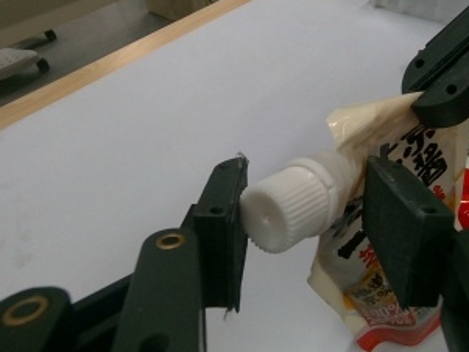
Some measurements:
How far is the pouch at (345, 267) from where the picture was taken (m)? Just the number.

0.131

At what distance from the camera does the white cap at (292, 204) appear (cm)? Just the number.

9.3

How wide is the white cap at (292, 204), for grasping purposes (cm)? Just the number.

3.3

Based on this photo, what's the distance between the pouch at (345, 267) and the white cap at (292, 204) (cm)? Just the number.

5.3

